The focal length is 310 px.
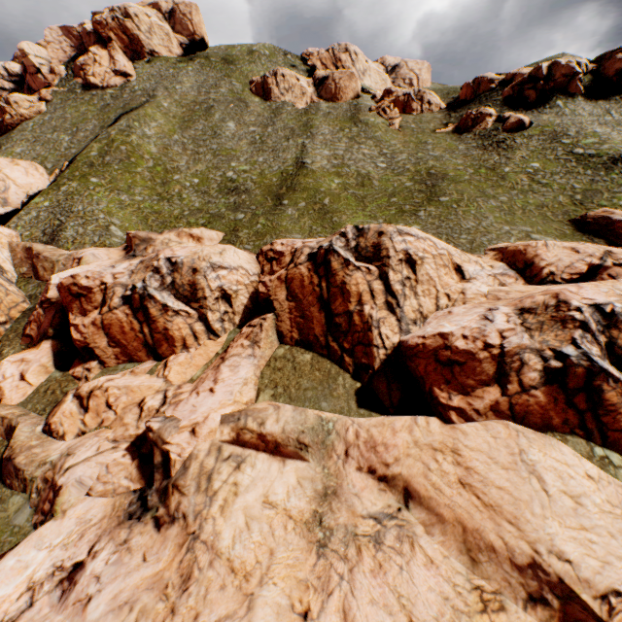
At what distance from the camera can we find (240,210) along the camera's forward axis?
146ft

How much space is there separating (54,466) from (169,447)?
28.7 feet

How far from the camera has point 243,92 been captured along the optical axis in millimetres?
70938

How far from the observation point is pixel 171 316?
25922 mm

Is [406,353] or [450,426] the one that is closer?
[450,426]

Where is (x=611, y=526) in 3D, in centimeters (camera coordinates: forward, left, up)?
(1279, -1237, -885)

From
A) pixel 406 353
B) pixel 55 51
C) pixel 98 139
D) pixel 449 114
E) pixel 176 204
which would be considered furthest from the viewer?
pixel 55 51

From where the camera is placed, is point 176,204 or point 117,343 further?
point 176,204

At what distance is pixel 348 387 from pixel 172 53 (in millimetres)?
98313

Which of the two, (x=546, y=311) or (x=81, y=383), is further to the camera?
(x=81, y=383)

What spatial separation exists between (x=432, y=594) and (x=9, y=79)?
12591 cm

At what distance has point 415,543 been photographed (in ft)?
45.0

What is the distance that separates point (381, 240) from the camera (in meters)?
25.4

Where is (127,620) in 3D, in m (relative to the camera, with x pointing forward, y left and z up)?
(11.59, 6.82, -11.53)

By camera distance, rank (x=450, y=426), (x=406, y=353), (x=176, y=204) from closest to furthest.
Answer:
1. (x=450, y=426)
2. (x=406, y=353)
3. (x=176, y=204)

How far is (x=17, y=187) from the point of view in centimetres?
4553

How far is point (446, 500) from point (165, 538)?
13.3 meters

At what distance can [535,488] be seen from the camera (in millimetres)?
13922

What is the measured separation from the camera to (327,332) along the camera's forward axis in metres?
24.3

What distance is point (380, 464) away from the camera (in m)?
17.0

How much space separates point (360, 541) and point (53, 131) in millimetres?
89939

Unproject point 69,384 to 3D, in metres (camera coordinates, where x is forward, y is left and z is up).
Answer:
(25.84, 20.07, -6.10)

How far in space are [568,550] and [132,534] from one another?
62.9 ft
